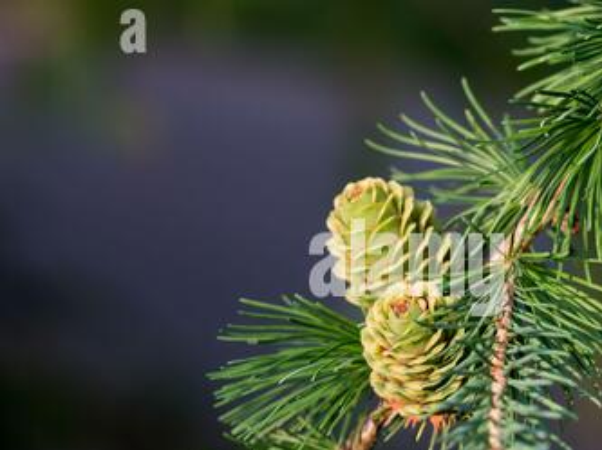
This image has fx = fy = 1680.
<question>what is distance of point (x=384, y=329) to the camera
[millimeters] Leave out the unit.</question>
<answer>349</answer>
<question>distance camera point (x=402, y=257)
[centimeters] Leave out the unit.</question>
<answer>36.8</answer>
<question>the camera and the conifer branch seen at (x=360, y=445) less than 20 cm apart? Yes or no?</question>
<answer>no</answer>
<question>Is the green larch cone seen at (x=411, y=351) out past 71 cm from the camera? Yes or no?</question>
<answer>no</answer>
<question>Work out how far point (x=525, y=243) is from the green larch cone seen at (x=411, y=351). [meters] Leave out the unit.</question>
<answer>0.036</answer>
